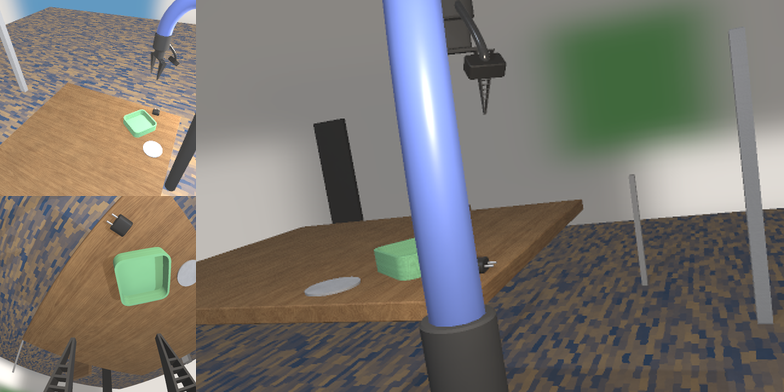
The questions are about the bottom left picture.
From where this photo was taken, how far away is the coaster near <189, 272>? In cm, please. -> ~33.4 cm.
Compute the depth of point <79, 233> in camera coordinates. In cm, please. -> ~108.1 cm.
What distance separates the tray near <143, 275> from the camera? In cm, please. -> ~34.9 cm.
